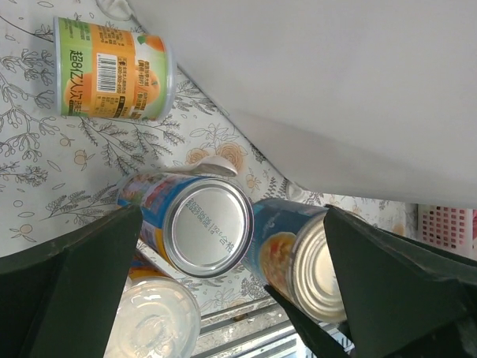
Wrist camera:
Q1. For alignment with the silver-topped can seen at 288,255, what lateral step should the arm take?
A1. right by 1.6 in

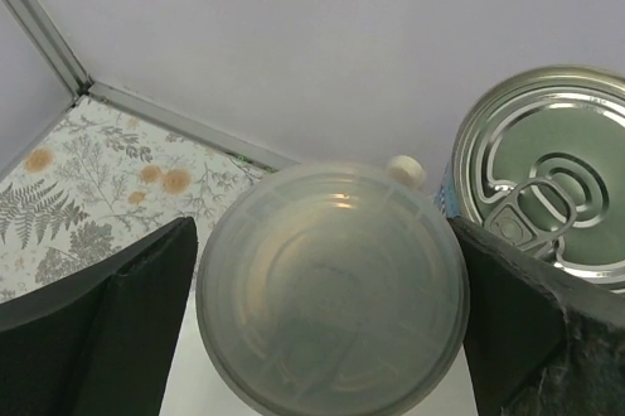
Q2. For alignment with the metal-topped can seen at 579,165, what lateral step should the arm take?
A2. right by 3.5 in

